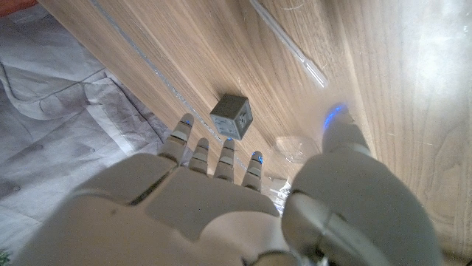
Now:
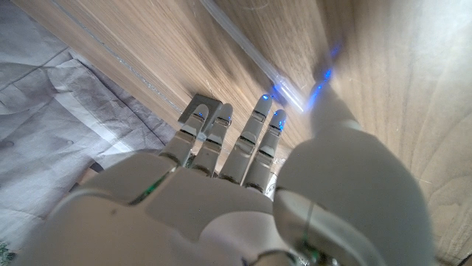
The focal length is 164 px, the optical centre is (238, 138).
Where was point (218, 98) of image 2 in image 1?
[245, 95]
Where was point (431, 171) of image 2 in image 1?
[430, 129]
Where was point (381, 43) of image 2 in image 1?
[380, 21]
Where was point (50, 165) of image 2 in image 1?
[70, 171]
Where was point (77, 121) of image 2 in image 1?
[101, 131]
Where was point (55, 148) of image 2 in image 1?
[77, 155]
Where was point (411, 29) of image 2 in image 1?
[398, 8]
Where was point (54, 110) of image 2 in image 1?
[84, 119]
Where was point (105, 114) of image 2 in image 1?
[126, 127]
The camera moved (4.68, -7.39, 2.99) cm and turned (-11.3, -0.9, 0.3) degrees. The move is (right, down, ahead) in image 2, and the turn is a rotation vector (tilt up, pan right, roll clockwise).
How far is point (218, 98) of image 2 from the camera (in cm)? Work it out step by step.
In image 1: (245, 95)
Lens distortion: small
With the camera's turn undone = (245, 95) rotated by (11.3, 0.9, -0.3) degrees = (248, 58)
Disparity in y = 58 - 98 = -40 px
Pixels from centre = 58 - 138 = -80 px
Depth = (focal length * move down - pixels from centre * move ahead) / disparity = (164 * (-7.39) - (-80) * 2.99) / (-40) = (-1211.96 - (-239.2)) / (-40) = -972.76 / (-40) = 24.3 cm
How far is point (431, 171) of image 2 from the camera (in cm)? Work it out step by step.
In image 1: (430, 129)
Lens distortion: small
With the camera's turn undone = (430, 129) rotated by (11.3, 0.9, -0.3) degrees = (442, 94)
Disparity in y = 94 - 171 = -77 px
Pixels from centre = 94 - 138 = -44 px
Depth = (focal length * move down - pixels from centre * move ahead) / disparity = (164 * (-7.39) - (-44) * 2.99) / (-77) = (-1211.96 - (-131.56)) / (-77) = -1080.4 / (-77) = 14.0 cm
